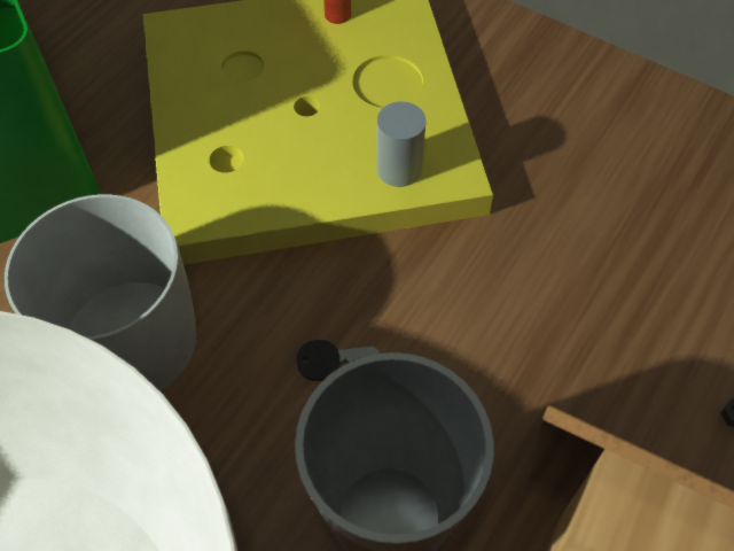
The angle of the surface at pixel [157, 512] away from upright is 36 deg.
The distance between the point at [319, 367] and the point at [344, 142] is 138 mm.
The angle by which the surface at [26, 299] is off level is 88 deg.
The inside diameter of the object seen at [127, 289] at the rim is 76 mm.
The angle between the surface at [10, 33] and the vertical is 90 deg.
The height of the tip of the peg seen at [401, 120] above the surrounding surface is 42 mm.
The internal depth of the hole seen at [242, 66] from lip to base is 4 mm.
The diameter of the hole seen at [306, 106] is 16 mm.
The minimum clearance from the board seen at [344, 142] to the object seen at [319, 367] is 62 mm.
